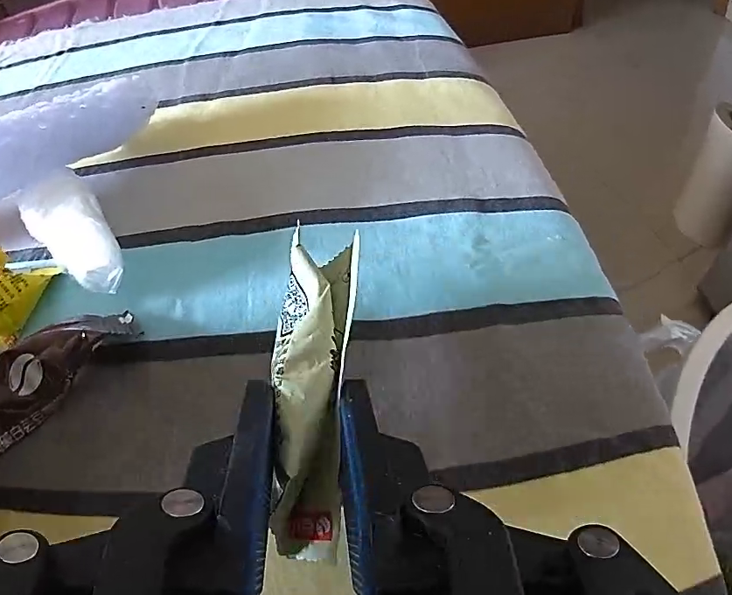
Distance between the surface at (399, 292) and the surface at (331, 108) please Measured in 3D, the distance from the surface at (399, 292) to the surface at (331, 108) is 11.4 cm.
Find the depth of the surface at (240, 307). Looking through the camera, the surface at (240, 307) is about 17.2 cm away.
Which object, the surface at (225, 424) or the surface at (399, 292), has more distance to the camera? Of the surface at (225, 424) and the surface at (399, 292), the one farther from the camera is the surface at (399, 292).
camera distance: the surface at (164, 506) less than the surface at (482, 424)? yep
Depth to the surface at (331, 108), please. Measured from the camera, the surface at (331, 108) is 24.5 cm away.
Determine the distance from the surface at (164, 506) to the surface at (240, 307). The straight-line distance between the surface at (164, 506) and the surface at (240, 307) is 10.2 cm.
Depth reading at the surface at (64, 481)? From the lens, the surface at (64, 481) is about 13.1 cm away.
